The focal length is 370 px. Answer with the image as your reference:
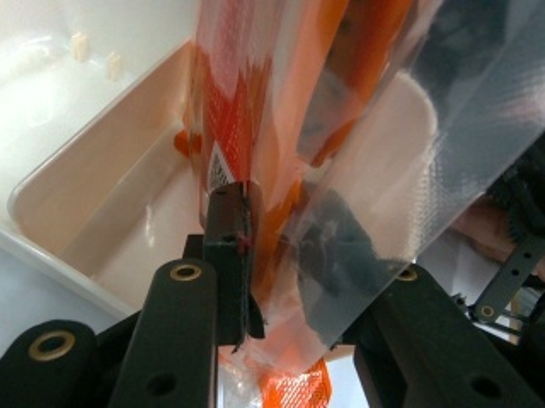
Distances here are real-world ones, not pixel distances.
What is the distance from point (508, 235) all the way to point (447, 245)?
0.220ft

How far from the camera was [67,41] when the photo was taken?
252 mm

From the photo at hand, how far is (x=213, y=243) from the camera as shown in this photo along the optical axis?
0.080 meters

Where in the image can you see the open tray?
(87, 204)

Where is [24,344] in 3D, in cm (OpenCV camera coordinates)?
(-3.9, 2.2, 5.4)

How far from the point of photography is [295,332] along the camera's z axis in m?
0.082

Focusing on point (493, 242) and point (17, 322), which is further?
point (493, 242)

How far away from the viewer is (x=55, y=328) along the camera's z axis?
5.7cm

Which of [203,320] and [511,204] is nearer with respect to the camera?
[203,320]

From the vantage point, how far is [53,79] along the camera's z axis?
0.235 m

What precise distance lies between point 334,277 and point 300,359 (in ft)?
0.093

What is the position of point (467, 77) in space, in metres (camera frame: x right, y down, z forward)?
(0.023, -0.015, 0.046)

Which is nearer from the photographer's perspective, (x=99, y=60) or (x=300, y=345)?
(x=300, y=345)

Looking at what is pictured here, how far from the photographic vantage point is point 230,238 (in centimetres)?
8.2

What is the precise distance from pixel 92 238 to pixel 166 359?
163mm

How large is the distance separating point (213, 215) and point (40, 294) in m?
0.121

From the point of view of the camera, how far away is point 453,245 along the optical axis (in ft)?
0.887

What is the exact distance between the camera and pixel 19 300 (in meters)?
0.155

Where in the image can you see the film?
[319, 128]
